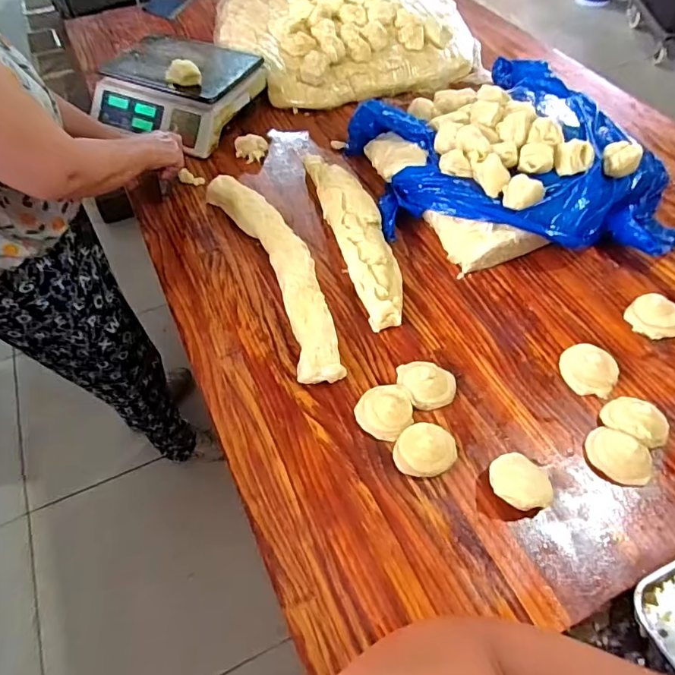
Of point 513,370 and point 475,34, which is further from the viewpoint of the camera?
point 475,34

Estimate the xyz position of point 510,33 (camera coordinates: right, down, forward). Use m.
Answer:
(0.495, -0.871, 1.391)

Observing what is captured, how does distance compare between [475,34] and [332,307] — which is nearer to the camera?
[332,307]

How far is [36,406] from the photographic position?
1558mm

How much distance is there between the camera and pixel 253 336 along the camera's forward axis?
813mm

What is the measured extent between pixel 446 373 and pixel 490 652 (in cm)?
46.8

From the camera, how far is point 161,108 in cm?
111.9

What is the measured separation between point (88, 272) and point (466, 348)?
2.389 ft

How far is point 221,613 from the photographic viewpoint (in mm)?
1240

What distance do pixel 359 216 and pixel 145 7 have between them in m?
1.32

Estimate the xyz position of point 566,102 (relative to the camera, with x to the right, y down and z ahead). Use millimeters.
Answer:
(497, -509, 1055)

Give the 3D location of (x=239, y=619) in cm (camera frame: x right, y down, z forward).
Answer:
(-24.8, 71.6, 123.1)

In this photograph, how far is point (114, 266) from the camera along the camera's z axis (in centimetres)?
215.1

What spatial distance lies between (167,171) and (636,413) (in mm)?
924

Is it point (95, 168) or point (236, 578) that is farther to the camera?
point (236, 578)

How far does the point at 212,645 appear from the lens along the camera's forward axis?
1.21m

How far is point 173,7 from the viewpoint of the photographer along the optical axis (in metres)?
1.63

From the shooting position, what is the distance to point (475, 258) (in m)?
0.86

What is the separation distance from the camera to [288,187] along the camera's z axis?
3.453ft

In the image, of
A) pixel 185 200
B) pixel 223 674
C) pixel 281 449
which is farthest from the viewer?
pixel 223 674

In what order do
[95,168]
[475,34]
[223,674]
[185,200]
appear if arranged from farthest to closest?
[475,34]
[223,674]
[185,200]
[95,168]

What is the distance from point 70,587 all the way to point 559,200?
1.46m

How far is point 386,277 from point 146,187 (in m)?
0.59
